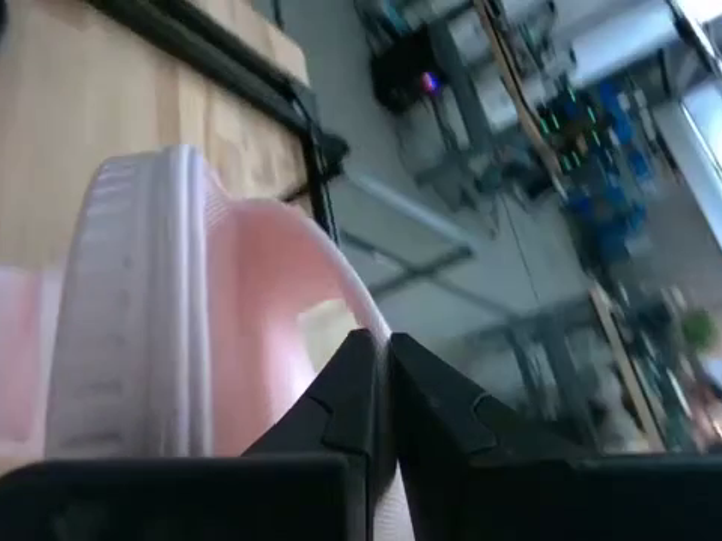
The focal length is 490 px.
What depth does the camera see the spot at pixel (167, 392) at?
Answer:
I'd estimate 0.089 m.
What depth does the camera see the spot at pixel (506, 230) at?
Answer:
I'd estimate 4.600 m.
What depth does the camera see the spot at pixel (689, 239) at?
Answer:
I'd estimate 4.503 m.
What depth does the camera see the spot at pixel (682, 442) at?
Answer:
I'd estimate 2.611 m.
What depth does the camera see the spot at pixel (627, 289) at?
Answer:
I'd estimate 4.681 m.
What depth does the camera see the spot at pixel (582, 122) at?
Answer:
I'd estimate 3.269 m.
